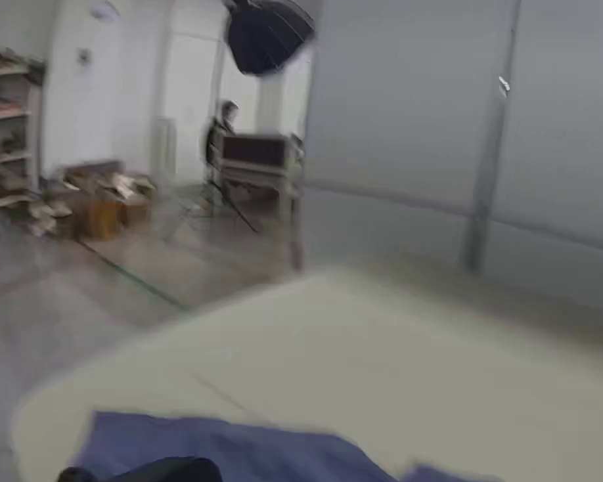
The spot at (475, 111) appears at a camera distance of 50.7 in.
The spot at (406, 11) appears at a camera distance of 55.9 in.
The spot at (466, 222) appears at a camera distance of 54.5 in.
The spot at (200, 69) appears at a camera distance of 213.5 in.
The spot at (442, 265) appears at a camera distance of 43.0 in.
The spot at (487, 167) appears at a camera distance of 51.0 in.
